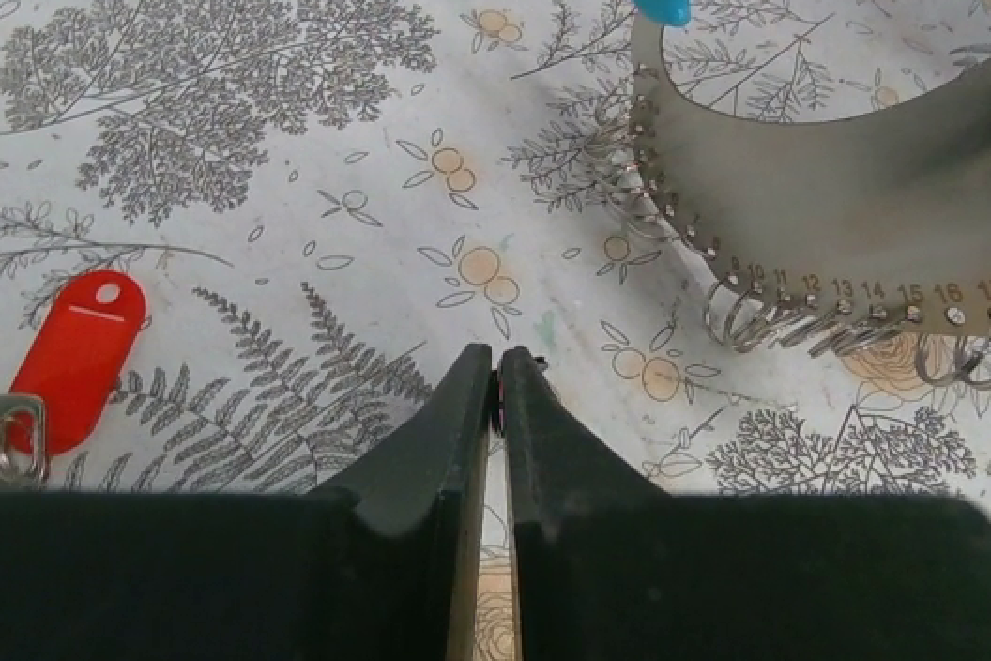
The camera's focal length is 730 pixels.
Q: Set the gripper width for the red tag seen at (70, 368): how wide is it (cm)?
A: Roughly 2.2 cm.
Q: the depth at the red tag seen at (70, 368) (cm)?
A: Roughly 17.8 cm.
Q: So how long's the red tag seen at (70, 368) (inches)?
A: Roughly 1.6 in.
